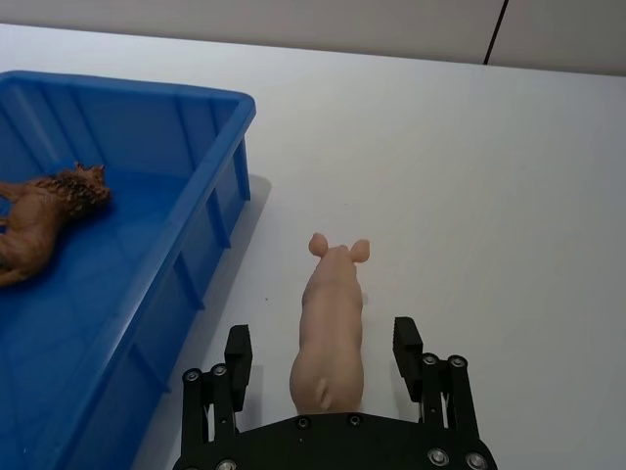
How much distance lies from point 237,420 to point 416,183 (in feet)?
0.69

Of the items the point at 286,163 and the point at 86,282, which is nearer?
the point at 86,282

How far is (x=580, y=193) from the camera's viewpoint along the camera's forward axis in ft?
0.98

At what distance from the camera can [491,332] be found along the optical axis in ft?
0.70

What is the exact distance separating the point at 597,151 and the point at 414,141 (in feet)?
0.53

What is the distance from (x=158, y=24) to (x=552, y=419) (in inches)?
21.63

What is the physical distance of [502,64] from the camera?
44.3cm

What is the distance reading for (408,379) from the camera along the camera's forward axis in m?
0.15

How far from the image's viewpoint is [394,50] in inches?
17.87

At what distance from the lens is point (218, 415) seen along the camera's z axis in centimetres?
12.8

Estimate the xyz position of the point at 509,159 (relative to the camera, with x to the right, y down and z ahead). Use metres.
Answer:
(0.168, -0.065, 0.325)

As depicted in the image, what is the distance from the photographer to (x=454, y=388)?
140 mm

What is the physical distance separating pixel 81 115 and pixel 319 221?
0.18 m

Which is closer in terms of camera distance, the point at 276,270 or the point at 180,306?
the point at 180,306

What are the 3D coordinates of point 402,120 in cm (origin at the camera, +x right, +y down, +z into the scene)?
(8.5, -10.7, 36.1)

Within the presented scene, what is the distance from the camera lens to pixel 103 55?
17.29 inches

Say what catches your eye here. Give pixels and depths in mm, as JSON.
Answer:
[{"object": "bright blue rectangular plastic box", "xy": [201, 244], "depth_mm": 209}, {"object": "shaggy reddish-brown animal doll", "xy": [45, 211], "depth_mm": 231}, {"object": "flat white tabletop", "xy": [469, 177], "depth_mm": 308}, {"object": "pale pink pig-shaped doll", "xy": [334, 295], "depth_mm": 173}]

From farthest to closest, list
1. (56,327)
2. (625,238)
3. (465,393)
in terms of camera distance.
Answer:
(625,238), (56,327), (465,393)
